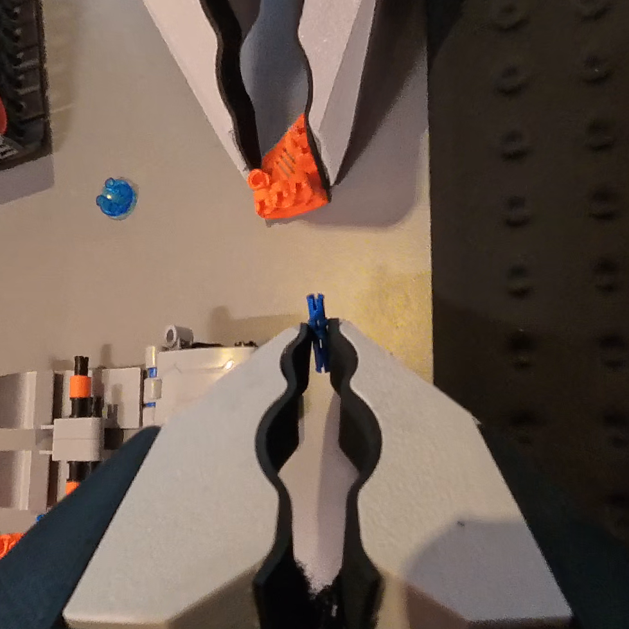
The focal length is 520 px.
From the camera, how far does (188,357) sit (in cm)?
16.2

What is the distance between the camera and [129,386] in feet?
0.659

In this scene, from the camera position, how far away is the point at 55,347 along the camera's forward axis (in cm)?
21.7

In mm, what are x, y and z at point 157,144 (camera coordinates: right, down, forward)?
(-65, -68, 228)

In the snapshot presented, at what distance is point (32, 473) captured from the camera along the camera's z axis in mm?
191

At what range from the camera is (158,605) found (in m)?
0.061

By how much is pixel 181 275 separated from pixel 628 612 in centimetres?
18.4

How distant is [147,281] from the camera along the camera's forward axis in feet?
0.699

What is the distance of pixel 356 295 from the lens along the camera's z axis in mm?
189

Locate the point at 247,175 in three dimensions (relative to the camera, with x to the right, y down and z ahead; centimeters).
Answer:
(-2.5, -5.0, 20.4)

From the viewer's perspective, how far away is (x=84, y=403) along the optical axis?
0.193 m

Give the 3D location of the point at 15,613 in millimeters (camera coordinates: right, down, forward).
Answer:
(-37, 37, 60)

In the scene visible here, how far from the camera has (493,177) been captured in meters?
0.166
